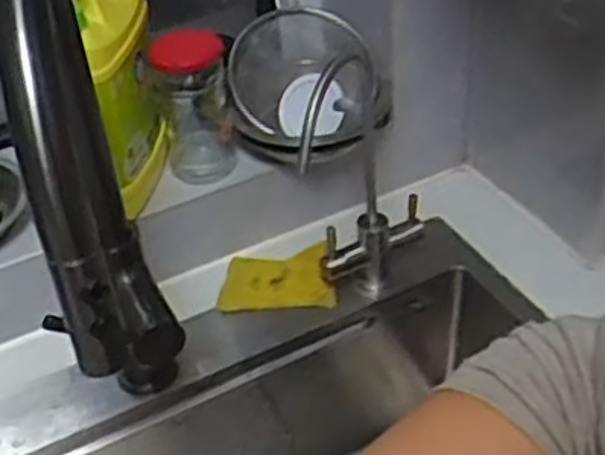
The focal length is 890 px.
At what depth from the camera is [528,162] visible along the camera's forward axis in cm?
101.5

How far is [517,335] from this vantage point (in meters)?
0.417

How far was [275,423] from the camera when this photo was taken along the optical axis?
89.2cm

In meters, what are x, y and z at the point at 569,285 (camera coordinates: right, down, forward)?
(0.260, 0.056, 0.878)

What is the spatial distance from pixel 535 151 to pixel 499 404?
0.679 metres

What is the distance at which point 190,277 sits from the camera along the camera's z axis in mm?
873

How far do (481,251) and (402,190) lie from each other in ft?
0.367

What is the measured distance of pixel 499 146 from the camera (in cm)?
99.6

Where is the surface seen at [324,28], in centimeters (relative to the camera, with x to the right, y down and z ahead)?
(2.2, -20.2, 89.7)

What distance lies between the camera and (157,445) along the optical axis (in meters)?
0.826

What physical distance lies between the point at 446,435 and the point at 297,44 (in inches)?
23.68

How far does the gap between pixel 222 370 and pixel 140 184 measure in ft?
0.607

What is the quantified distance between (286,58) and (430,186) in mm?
212

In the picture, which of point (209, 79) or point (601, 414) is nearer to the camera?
point (601, 414)

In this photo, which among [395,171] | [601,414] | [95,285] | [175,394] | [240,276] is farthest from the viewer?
[395,171]

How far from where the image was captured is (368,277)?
85.0 cm

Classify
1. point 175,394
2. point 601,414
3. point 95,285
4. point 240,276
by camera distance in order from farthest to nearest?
1. point 240,276
2. point 175,394
3. point 95,285
4. point 601,414

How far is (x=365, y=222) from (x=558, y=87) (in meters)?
0.299

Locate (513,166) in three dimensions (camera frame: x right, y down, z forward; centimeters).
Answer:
(23.8, -6.9, 101.1)

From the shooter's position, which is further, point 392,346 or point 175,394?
point 392,346

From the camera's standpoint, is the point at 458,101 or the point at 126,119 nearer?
the point at 126,119

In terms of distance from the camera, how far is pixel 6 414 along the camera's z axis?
0.766 m

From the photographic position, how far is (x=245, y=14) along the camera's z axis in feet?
3.994
